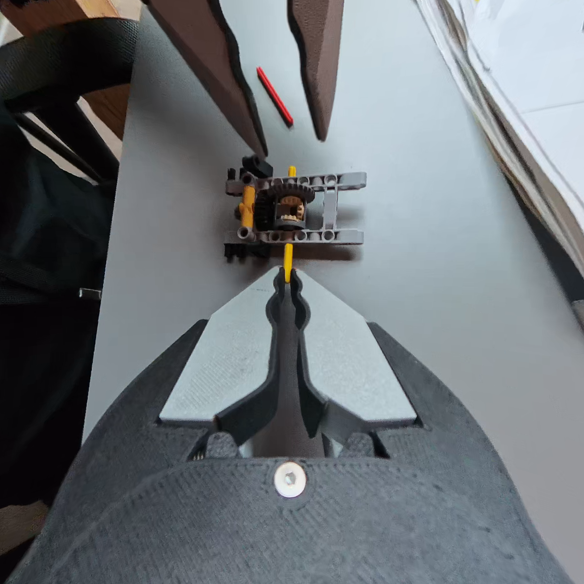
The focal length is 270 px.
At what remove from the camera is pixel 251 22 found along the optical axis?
23.3 centimetres

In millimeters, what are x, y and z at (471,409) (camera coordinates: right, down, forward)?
(86, 57, 129)

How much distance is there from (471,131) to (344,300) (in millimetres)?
133

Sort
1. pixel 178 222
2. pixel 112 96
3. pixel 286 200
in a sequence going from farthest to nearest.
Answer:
pixel 112 96
pixel 178 222
pixel 286 200

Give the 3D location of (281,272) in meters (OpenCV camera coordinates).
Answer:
(-0.005, -0.009, 0.129)

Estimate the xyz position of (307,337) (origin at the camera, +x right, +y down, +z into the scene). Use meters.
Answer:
(0.005, 0.015, 0.089)

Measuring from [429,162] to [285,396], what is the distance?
16.6cm

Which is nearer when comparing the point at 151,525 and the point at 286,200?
the point at 151,525

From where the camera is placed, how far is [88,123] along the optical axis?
372 mm

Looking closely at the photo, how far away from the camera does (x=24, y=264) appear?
0.562 ft

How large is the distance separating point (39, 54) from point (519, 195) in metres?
0.466

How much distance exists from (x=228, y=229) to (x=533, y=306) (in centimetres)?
17.9

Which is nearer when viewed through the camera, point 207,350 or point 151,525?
point 151,525

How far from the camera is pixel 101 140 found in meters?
0.401

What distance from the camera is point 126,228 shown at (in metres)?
0.197

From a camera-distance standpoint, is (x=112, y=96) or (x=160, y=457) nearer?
(x=160, y=457)

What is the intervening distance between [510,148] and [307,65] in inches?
5.13

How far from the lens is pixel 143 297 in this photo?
0.586 ft

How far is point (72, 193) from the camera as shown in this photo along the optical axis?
9.51 inches

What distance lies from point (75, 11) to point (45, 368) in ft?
2.900

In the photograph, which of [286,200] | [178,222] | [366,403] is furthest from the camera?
[178,222]

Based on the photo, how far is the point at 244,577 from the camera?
38 mm

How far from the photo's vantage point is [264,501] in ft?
0.152
